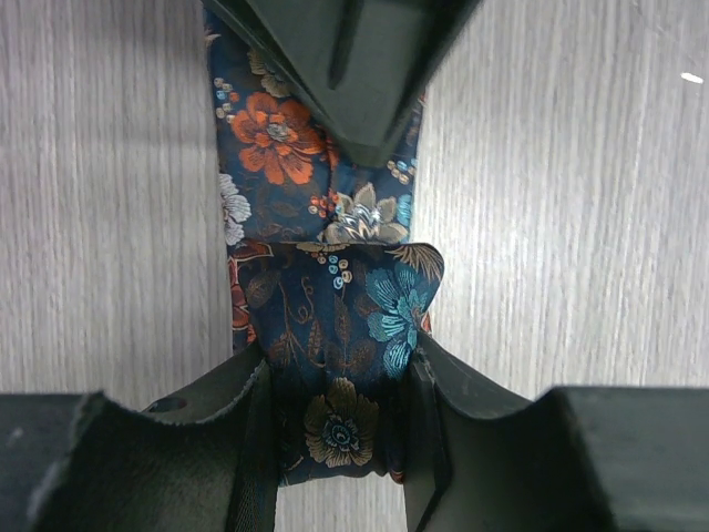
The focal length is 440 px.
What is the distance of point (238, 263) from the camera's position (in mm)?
116

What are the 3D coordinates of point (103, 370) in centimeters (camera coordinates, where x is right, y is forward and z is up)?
(-9.6, 16.4, -3.9)

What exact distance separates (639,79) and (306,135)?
131mm

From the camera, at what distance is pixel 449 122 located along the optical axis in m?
0.16

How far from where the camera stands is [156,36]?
15.3 centimetres

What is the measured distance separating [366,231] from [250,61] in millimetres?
70

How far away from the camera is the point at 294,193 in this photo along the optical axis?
0.15 meters

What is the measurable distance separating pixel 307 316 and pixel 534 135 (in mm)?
118

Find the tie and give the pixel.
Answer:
[277, 134]

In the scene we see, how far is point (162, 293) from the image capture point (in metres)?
0.16

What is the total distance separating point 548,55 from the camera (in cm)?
16.4

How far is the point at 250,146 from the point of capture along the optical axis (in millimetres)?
152

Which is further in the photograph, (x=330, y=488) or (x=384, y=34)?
(x=330, y=488)

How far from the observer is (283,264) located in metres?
0.11

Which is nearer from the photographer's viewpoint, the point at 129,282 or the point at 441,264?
the point at 441,264

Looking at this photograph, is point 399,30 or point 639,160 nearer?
point 399,30

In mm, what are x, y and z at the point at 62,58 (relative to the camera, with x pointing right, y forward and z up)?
(-104, 152, 74)
